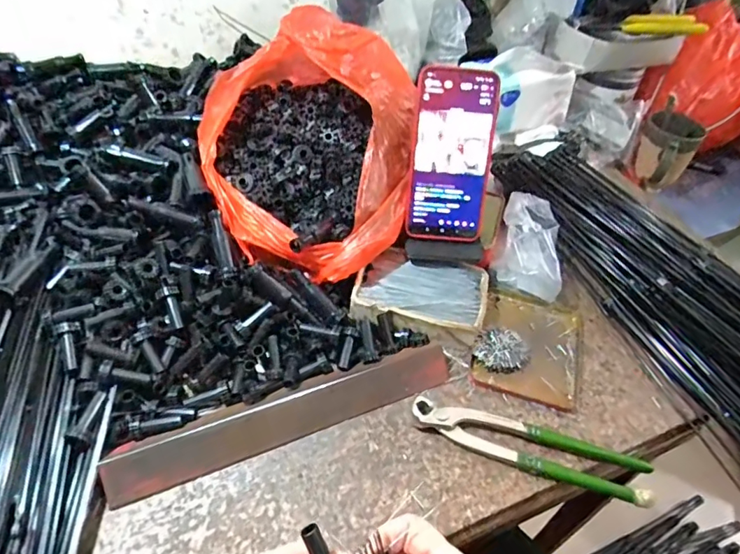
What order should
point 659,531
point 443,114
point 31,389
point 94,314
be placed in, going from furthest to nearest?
point 659,531
point 443,114
point 94,314
point 31,389

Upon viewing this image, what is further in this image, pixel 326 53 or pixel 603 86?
pixel 603 86

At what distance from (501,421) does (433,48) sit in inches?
21.02

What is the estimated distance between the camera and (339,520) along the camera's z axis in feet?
1.225

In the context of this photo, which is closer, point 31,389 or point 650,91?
point 31,389

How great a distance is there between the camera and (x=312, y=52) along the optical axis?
0.482 m

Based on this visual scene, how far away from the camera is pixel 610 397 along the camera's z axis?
1.518 feet

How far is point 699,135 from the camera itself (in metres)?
0.697

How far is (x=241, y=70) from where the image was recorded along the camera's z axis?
0.505 metres

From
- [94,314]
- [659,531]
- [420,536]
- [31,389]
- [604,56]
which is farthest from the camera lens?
[659,531]

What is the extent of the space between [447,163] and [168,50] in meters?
0.448

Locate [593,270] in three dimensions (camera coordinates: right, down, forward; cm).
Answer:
(25.5, -0.7, 55.6)

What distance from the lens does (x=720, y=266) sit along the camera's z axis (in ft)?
1.773

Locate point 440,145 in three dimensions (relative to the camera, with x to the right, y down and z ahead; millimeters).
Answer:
(69, -128, 475)

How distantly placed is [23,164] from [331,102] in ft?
1.187

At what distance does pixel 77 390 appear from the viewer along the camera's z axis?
391 millimetres

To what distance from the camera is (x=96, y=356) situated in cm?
40.3

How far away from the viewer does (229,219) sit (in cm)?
46.5

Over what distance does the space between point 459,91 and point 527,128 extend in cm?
29.8

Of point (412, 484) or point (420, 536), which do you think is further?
point (412, 484)

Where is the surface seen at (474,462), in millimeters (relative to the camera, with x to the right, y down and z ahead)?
(87, 154, 409)

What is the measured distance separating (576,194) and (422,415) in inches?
13.48

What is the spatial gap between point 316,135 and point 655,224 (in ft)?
1.381
